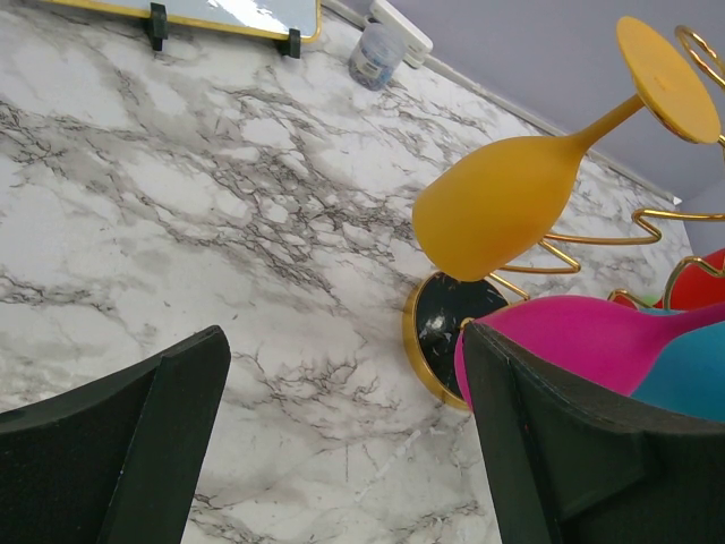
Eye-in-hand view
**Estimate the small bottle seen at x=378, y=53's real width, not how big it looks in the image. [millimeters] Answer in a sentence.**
In reality, the small bottle seen at x=378, y=53 is 56 millimeters wide.

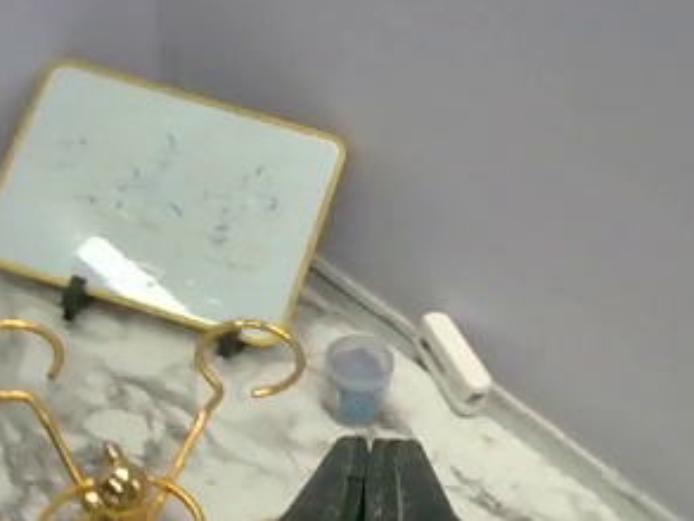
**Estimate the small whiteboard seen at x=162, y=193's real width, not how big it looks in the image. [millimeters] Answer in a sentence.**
In reality, the small whiteboard seen at x=162, y=193 is 208 millimeters wide.

